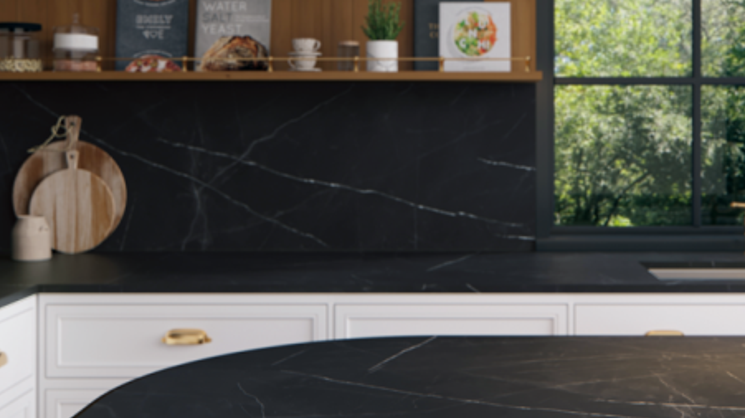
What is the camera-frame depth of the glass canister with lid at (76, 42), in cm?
306.1
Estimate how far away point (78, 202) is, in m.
3.215
